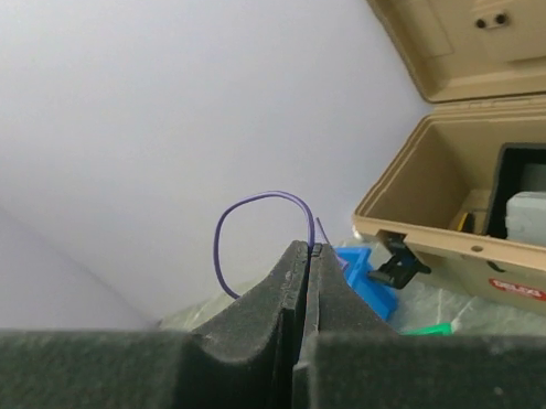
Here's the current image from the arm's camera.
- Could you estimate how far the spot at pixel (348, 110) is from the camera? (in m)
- It's roughly 0.790 m from the lens.
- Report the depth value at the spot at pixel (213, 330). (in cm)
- That's 8.3 cm.
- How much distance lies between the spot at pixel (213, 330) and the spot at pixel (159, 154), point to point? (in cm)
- Roughly 86.6 cm.
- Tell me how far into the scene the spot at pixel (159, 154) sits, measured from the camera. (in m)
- About 0.919 m from the camera.
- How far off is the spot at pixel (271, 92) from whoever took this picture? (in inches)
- Roughly 31.3 in from the viewpoint.
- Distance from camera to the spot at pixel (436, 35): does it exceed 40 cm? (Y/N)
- Y.
